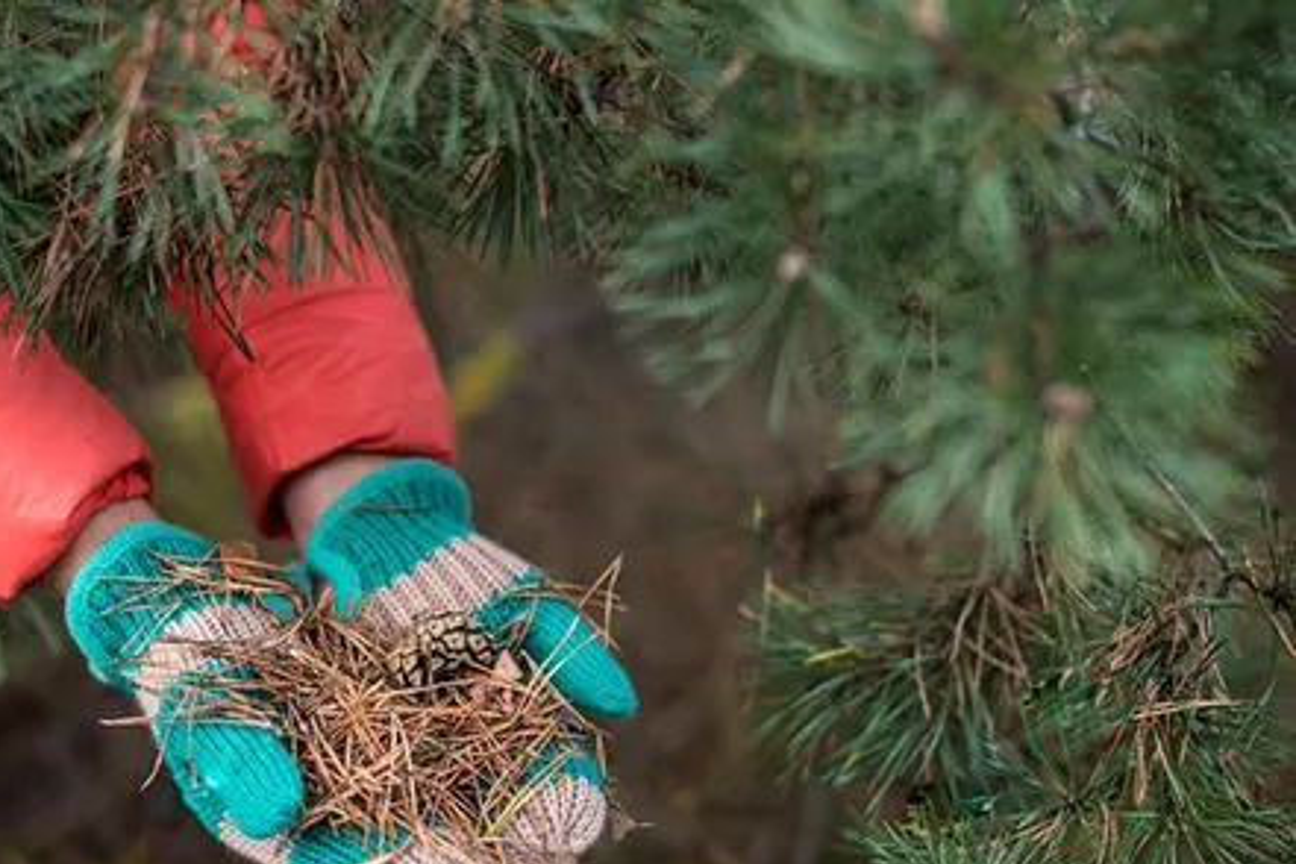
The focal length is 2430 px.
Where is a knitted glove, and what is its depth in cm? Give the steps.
Location: (483, 580)
Edges: (371, 474), (600, 833)
Span in the image = √((600 − 371)² + (833 − 474)²) = 426 px
Physical span ≈ 18.1 cm
Depth = focal length × physical span / span in the image = 2430 × 18.1 / 426 = 103.2 cm
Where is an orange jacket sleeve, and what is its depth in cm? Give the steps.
Location: (321, 377)
Edges: (218, 407), (430, 345)
Span in the image = √((430 − 218)² + (407 − 345)²) = 221 px
Physical span ≈ 9.9 cm
Depth = focal length × physical span / span in the image = 2430 × 9.9 / 221 = 108.9 cm
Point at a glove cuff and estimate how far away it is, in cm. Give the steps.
Location: (127, 595)
Edges: (89, 665), (171, 524)
Span in the image = √((171 − 89)² + (665 − 524)²) = 163 px
Physical span ≈ 6.8 cm
Depth = focal length × physical span / span in the image = 2430 × 6.8 / 163 = 101.4 cm
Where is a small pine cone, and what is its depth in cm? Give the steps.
Location: (442, 650)
Edges: (386, 665), (492, 639)
Span in the image = √((492 − 386)² + (665 − 639)²) = 109 px
Physical span ≈ 4.5 cm
Depth = focal length × physical span / span in the image = 2430 × 4.5 / 109 = 100.3 cm
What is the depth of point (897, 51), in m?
0.707
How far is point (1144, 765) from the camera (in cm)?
96.4
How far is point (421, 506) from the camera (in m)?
1.076
